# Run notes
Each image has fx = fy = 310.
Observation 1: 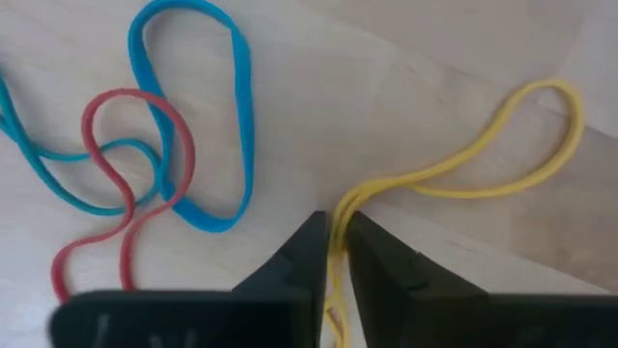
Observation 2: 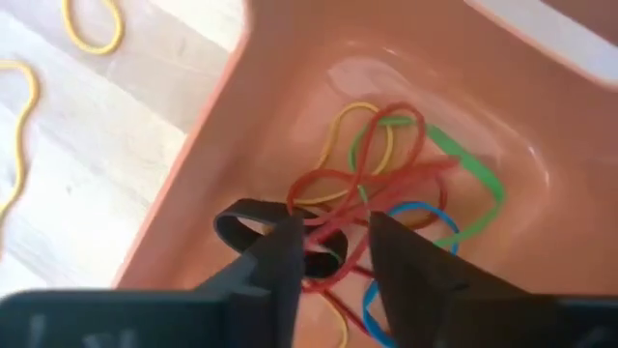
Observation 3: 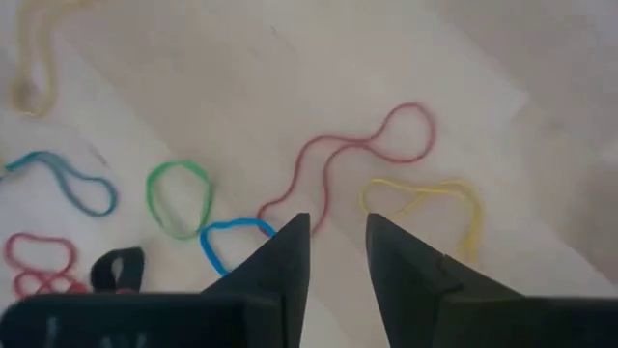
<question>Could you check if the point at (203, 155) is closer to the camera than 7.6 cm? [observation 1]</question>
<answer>no</answer>
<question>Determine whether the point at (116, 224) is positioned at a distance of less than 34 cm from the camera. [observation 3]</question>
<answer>yes</answer>
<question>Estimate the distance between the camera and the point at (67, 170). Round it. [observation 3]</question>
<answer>26 cm.</answer>
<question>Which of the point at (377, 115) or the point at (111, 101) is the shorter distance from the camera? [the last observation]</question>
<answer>The nearer one is the point at (377, 115).</answer>
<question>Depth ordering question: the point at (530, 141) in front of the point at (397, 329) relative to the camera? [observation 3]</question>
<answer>no</answer>
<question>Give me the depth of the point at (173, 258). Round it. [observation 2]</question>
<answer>The camera is 16 cm from the point at (173, 258).</answer>
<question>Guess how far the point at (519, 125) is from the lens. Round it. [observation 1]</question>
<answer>10 cm, roughly.</answer>
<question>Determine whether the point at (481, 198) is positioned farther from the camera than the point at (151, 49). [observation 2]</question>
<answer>no</answer>
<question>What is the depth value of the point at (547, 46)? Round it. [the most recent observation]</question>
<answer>18 cm.</answer>
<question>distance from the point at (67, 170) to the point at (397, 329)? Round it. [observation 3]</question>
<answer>About 28 cm apart.</answer>
